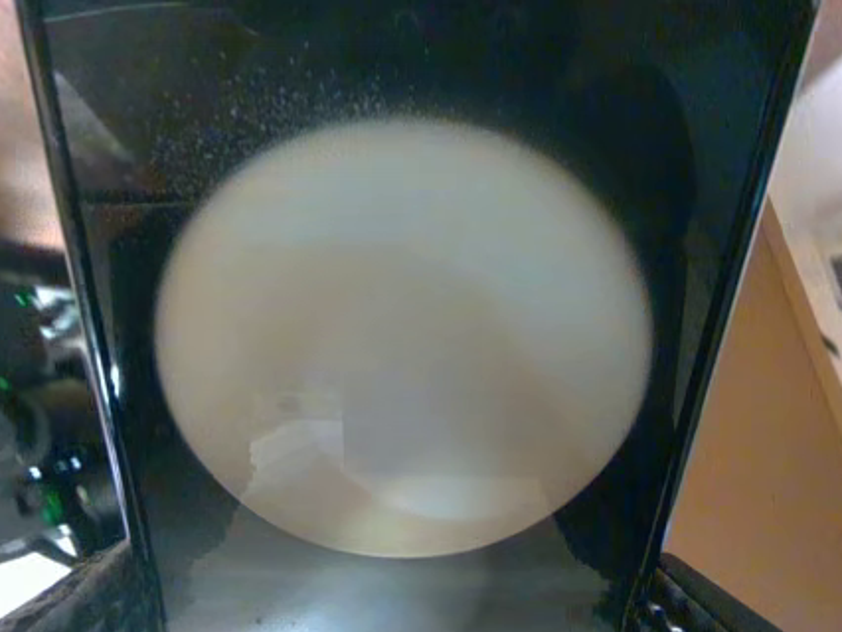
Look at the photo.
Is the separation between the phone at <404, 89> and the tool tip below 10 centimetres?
yes
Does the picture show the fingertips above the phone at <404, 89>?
no
